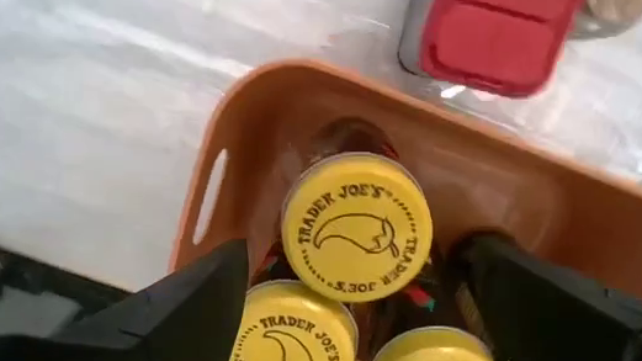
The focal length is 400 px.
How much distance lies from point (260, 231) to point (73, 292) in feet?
0.481

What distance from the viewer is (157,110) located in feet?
0.782

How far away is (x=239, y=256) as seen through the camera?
97 mm

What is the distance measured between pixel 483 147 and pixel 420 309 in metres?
0.106

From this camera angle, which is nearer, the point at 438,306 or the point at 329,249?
the point at 329,249

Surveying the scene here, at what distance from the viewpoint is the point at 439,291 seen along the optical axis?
170 millimetres

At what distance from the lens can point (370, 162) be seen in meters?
0.127

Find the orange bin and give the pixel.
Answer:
(259, 123)

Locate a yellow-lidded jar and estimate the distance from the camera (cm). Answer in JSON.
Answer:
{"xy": [356, 224], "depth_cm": 13.1}

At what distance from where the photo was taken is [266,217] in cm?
24.8

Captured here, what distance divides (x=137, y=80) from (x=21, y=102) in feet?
0.249

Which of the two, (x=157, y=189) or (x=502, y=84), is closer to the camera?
(x=502, y=84)

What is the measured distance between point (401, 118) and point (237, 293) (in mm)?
156

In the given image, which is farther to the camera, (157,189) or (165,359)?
(157,189)

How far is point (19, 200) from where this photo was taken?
264 mm

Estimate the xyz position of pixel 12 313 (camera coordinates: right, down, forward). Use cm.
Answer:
(-20.3, 8.8, 26.3)

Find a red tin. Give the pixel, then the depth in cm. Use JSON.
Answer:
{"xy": [505, 19], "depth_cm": 13.7}

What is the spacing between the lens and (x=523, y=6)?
0.135 m

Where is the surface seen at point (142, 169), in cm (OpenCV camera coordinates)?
(-11.1, -0.7, 25.1)

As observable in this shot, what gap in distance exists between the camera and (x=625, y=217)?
0.578 ft
